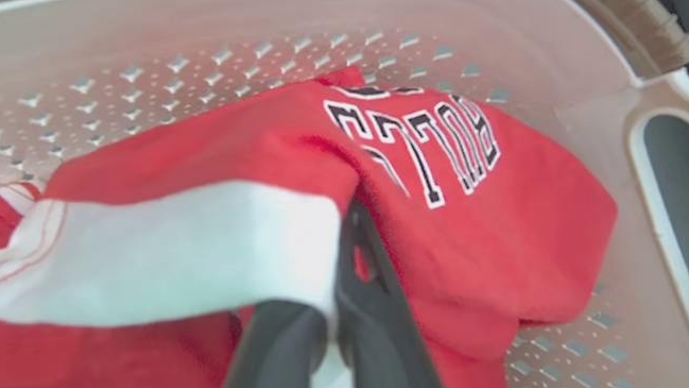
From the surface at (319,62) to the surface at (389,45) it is 2.3 cm.
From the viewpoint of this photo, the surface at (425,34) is 16.1 cm away.
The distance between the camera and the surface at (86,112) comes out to 15.4 cm.
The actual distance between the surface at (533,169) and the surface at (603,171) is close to 2.3 cm.
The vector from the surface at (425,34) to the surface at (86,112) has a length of 10.6 cm.
